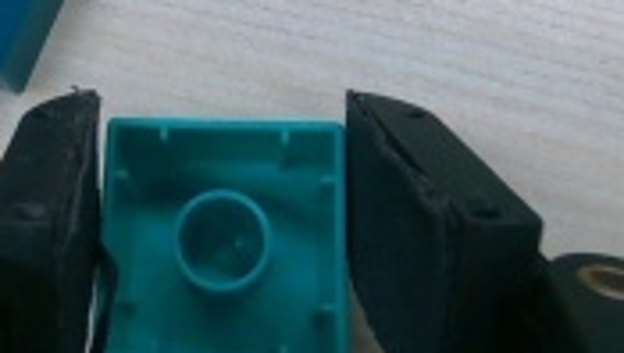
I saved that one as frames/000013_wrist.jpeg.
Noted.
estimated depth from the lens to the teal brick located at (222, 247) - 0.095 m
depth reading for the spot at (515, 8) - 0.136 m
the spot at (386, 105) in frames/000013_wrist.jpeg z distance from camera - 0.099 m
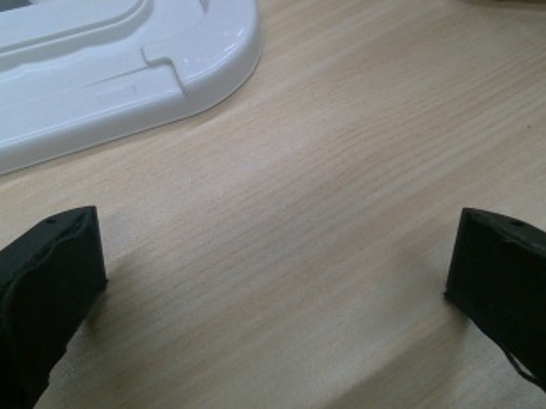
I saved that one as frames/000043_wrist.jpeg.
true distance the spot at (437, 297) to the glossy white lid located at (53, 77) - 0.132 m
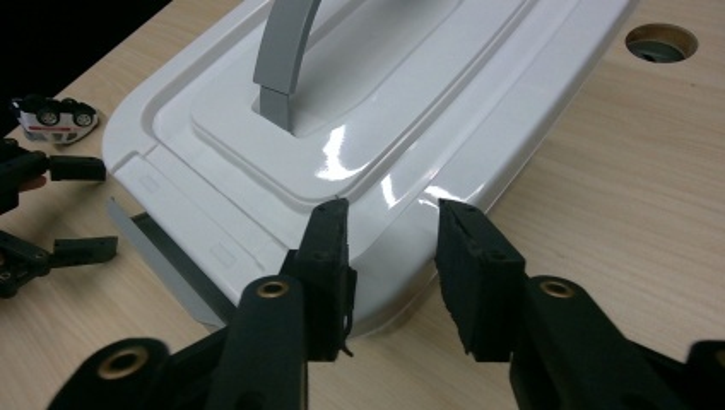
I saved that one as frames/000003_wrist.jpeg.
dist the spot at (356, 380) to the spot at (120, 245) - 0.227 m
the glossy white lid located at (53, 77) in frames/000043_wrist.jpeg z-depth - 0.114 m
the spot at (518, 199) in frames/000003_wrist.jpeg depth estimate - 0.257 m
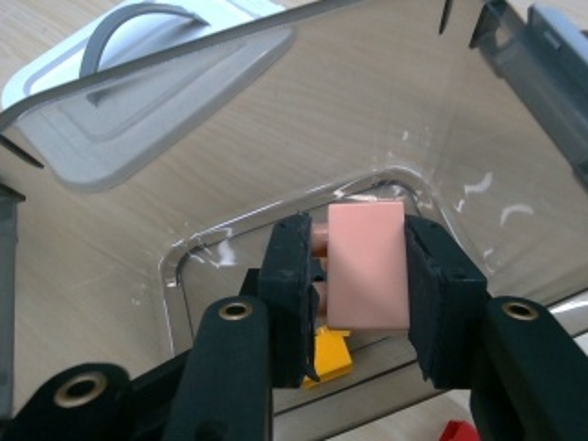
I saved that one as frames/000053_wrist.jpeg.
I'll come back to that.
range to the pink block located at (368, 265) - 0.103 m
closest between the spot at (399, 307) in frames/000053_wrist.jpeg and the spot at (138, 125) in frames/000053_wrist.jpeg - The spot at (399, 307) in frames/000053_wrist.jpeg
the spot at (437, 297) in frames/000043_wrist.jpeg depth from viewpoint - 0.100 m
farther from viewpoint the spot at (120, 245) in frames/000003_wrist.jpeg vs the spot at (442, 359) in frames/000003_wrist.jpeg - The spot at (120, 245) in frames/000003_wrist.jpeg
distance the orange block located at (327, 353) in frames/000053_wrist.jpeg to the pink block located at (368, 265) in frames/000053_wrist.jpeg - 0.117 m
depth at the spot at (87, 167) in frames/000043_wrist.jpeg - 0.109 m
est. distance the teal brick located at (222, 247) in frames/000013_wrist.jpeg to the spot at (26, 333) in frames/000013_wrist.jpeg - 0.030 m
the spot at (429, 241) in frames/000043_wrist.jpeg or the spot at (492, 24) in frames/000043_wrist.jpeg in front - The spot at (429, 241) in frames/000043_wrist.jpeg
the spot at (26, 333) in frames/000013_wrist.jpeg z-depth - 0.071 m
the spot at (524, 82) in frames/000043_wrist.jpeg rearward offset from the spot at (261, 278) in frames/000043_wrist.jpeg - 0.039 m
